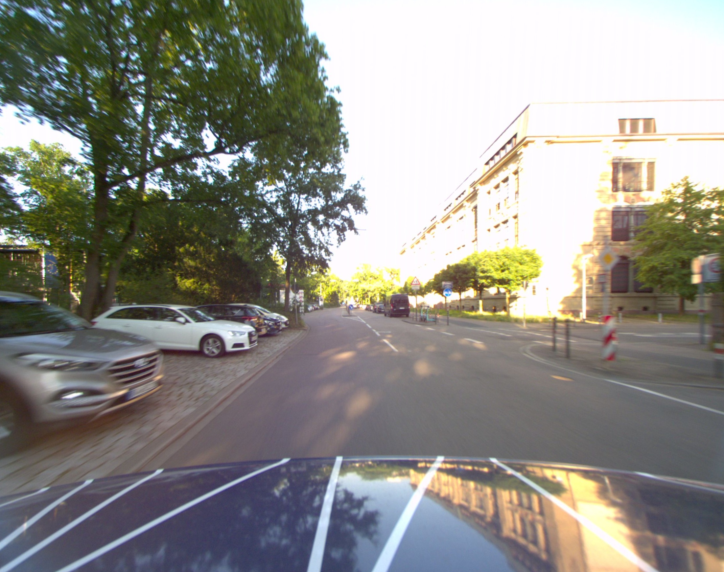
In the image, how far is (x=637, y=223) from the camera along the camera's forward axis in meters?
27.4

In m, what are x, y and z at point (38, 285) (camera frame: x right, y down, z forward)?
(-9.30, -0.01, 7.90)

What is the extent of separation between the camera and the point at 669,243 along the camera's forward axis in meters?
25.2

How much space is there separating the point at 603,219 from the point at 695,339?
71.6 feet

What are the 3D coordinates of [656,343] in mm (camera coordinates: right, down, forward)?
(10374, 2078, 11332)

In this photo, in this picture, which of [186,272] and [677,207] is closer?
[186,272]

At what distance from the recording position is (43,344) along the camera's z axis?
10.7 ft

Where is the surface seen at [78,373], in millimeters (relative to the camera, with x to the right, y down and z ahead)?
(-2910, 895, 2786)

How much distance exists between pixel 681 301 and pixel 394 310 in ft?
75.2

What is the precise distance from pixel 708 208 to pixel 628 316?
29.5 feet

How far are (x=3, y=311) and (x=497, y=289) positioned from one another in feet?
125

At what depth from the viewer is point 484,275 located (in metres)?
24.9

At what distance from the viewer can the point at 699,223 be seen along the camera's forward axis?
2546cm

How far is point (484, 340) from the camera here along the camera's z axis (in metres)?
11.3

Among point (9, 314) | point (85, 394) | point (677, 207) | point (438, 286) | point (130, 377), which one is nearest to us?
point (85, 394)

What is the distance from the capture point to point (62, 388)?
105 inches

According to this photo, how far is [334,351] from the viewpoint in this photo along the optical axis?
351 inches

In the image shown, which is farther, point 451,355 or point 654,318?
point 654,318

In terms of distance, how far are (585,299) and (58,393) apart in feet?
118

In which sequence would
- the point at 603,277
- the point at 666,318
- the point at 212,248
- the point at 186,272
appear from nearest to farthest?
the point at 186,272 → the point at 212,248 → the point at 666,318 → the point at 603,277

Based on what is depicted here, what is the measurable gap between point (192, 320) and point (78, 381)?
245 inches

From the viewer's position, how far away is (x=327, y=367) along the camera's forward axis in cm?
763

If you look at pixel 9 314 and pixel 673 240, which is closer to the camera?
pixel 9 314
